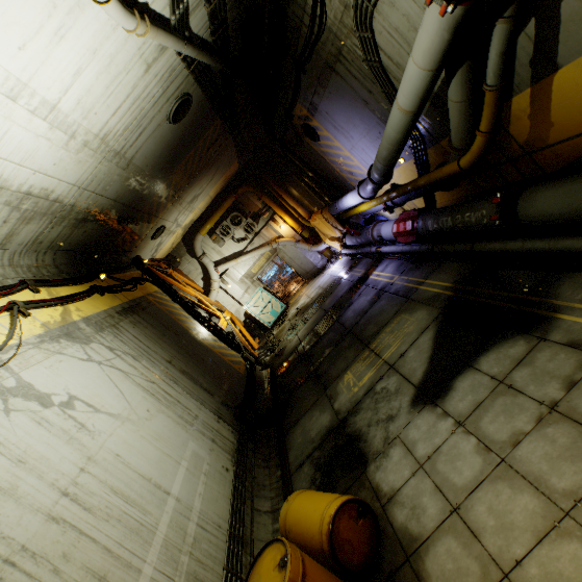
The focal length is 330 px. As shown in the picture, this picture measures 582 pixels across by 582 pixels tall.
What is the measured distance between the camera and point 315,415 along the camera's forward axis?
759 centimetres

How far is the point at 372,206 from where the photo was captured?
34.8 ft

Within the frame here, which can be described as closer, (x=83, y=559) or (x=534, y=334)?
(x=83, y=559)

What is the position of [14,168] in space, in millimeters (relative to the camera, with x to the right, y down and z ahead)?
(-4367, -1931, 5135)

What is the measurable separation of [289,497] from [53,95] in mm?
6818

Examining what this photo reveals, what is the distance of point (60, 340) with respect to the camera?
5957 millimetres

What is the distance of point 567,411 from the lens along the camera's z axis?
137 inches

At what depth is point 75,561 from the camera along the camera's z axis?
3254mm

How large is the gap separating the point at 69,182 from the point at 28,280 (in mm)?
2151

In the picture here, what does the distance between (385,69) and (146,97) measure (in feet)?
16.1

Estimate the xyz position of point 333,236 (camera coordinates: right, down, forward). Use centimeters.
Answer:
(213, -272, 1699)

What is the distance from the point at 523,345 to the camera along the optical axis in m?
4.50

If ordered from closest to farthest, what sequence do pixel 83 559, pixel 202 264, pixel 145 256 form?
pixel 83 559, pixel 145 256, pixel 202 264

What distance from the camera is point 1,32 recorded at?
3677 mm

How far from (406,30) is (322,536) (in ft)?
25.5

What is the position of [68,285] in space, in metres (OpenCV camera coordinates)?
(-5.32, -0.12, 7.76)

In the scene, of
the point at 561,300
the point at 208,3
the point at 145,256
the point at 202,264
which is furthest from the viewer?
the point at 202,264

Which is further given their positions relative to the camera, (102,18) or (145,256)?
(145,256)

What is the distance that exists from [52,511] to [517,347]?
596 centimetres

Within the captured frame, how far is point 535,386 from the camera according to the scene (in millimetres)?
3946

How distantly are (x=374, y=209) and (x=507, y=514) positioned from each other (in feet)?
32.5

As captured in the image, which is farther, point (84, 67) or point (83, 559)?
point (84, 67)

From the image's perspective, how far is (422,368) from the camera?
5.82 meters
